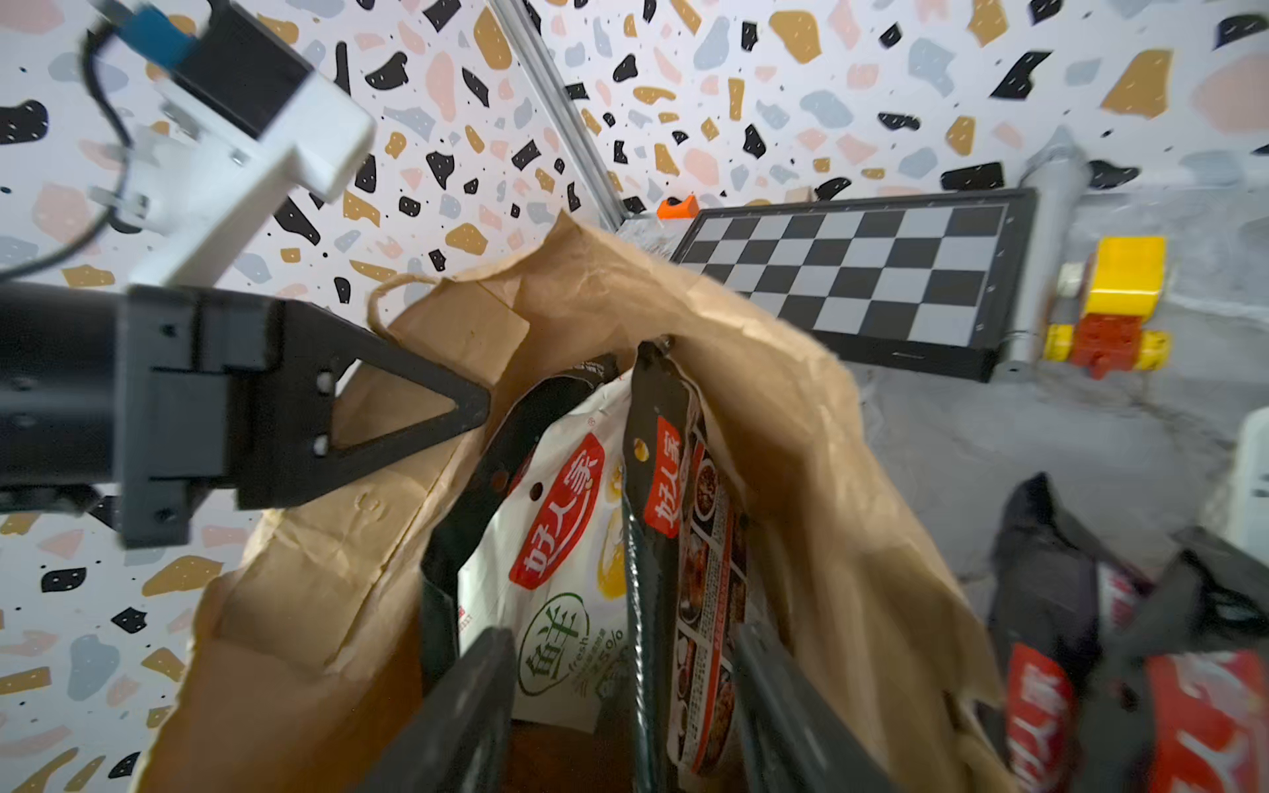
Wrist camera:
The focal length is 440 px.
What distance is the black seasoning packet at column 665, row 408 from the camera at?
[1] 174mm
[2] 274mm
[1]

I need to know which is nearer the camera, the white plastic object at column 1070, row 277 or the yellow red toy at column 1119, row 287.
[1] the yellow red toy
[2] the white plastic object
[1]

